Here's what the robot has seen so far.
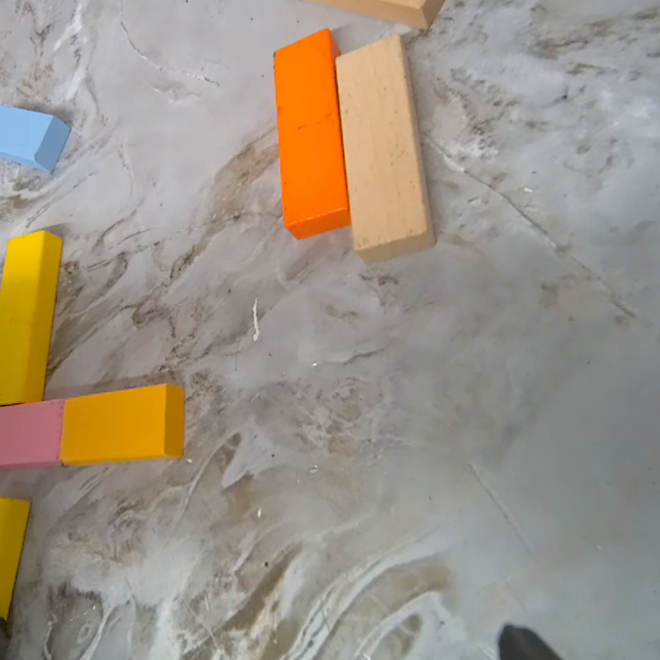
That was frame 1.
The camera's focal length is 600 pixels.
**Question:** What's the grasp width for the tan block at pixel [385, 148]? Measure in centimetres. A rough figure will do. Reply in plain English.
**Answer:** The tan block at pixel [385, 148]: about 3 centimetres.

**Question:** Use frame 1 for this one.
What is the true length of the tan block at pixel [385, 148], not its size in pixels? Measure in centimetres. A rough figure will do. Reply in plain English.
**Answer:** My estimate is 9 centimetres.

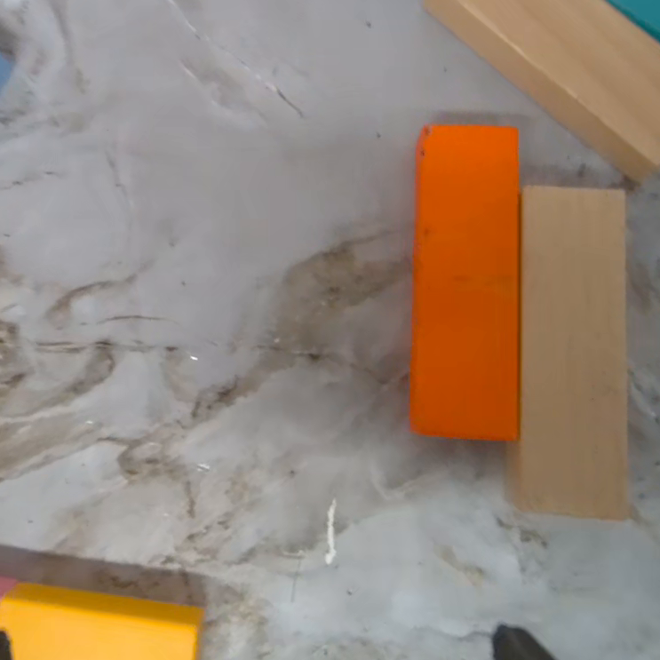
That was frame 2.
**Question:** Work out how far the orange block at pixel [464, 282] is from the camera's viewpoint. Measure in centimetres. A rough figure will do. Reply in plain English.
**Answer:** 18 centimetres.

